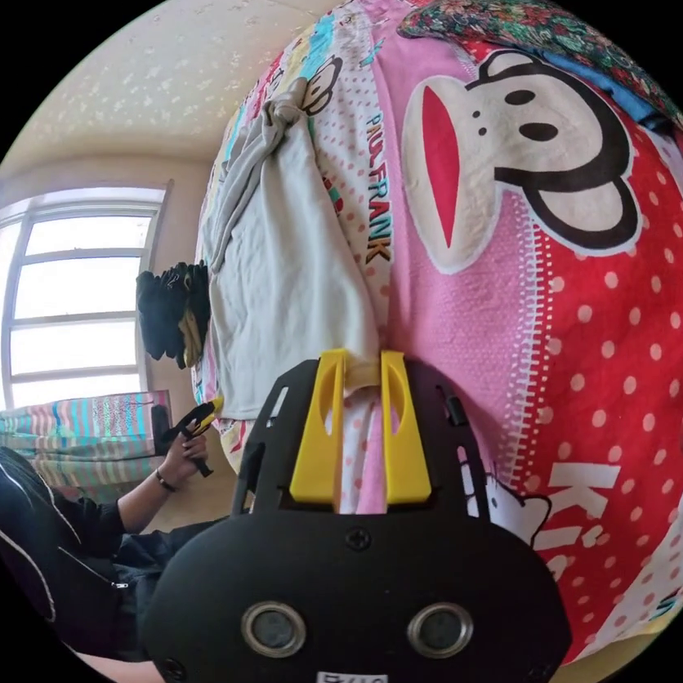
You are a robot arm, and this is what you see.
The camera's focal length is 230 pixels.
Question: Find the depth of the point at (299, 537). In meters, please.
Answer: roughly 0.041 meters

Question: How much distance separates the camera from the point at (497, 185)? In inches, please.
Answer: roughly 3.8 inches

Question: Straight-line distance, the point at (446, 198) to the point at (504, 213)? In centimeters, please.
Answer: roughly 4.2 centimeters

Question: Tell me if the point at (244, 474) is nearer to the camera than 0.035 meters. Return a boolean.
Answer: false

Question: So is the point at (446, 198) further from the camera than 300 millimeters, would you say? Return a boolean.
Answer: false

